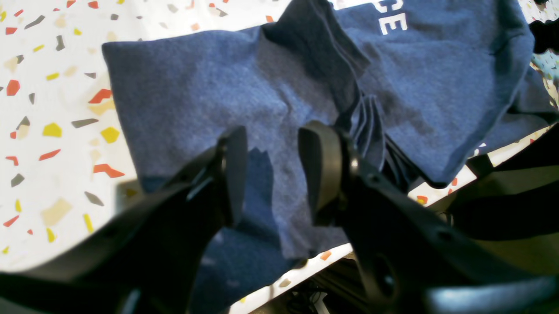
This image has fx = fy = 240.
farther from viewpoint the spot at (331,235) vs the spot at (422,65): The spot at (422,65)
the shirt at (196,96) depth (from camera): 16.8 centimetres
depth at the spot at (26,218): 14.9 centimetres
